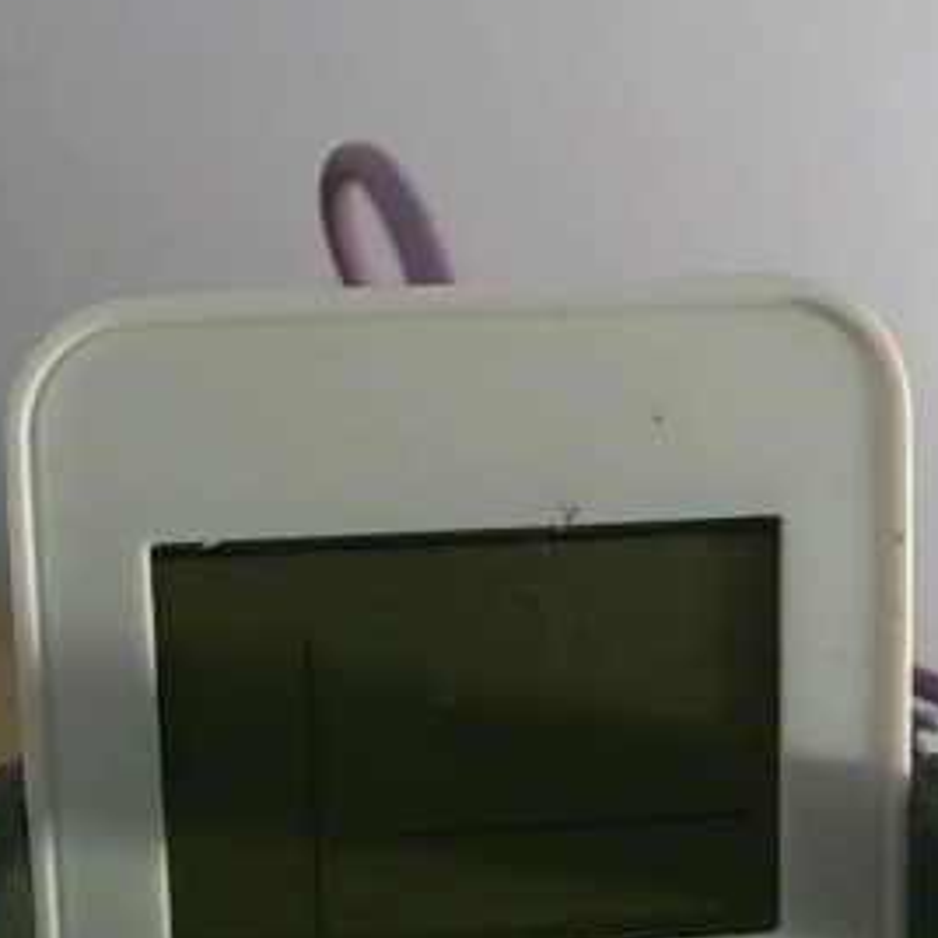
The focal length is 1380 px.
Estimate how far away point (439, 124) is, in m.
0.69
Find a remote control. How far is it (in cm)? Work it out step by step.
Pixel: (456, 722)
Endpoints: (26, 726), (908, 726)
Size in pixels = 908 − 26 = 882 px
Actual size ≈ 5.4 cm
Depth = focal length × actual size / size in pixels = 1380 × 5.4 / 882 = 8.4 cm
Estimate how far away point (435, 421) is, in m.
0.08
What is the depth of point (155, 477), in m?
0.08
